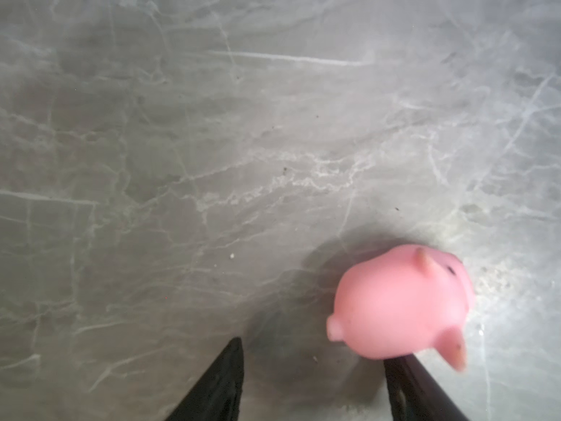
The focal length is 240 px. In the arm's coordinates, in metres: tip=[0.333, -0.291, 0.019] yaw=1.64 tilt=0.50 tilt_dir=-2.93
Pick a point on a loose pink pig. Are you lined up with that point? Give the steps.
Loose pink pig: at (397, 301)
Going straight down, the gripper lands at: (314, 345)
Gap right in the image ≈ 0.028 m
Gap up in the image ≈ 0.025 m
Image right, in the arm's axes = (cos(yaw), sin(yaw)) = (cos(1.64), sin(1.64)) = (-0.069, 0.998)
Image up, in the arm's axes = (-sin(yaw), cos(yaw)) = (-0.998, -0.069)
Move = gap right · image right + gap up · image up = 0.028 · (-0.069, 0.998) + 0.025 · (-0.998, -0.069) = (-0.027, 0.026) m
Target = tip + move = (0.333, -0.291) + (-0.027, 0.026) = (0.306, -0.265) m
Length of the move = √((-0.027)² + 0.026²) = 0.037 m
Lined up (within 0.02 m)? 0.037 ≥ 0.02, so no
